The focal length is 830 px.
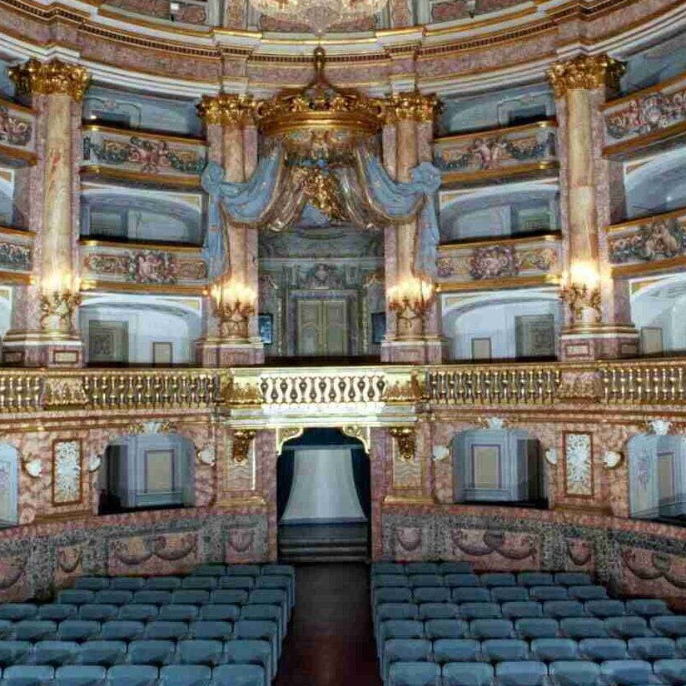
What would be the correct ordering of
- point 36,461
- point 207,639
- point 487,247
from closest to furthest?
point 207,639 → point 36,461 → point 487,247

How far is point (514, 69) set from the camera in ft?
58.3

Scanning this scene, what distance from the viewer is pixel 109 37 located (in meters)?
17.3

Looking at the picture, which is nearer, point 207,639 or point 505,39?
point 207,639

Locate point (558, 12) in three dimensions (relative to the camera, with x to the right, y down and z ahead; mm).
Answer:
(4424, -6790, 16948)

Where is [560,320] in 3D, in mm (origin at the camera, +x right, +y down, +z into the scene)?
(4809, -493, 18435)

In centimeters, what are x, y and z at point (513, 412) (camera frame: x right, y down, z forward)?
(347, 141, 1704)

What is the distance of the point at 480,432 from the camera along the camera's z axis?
777 inches

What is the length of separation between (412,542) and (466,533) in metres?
1.17

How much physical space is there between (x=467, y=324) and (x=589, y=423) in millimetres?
4397

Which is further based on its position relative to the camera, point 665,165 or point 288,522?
point 288,522

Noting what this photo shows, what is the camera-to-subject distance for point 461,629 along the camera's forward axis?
11349 mm

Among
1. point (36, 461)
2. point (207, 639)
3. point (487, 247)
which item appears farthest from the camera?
point (487, 247)

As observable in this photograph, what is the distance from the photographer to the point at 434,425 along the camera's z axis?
18.0 metres

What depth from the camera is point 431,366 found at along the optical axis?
1766cm

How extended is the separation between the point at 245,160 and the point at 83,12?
447 centimetres

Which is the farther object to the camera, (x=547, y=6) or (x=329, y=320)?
(x=329, y=320)

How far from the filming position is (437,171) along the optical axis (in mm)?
18132

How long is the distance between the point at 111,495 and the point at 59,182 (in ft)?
23.9

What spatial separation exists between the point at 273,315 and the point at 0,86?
321 inches

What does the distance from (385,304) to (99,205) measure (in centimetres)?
697

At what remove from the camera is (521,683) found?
31.7ft

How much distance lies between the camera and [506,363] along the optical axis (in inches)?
693
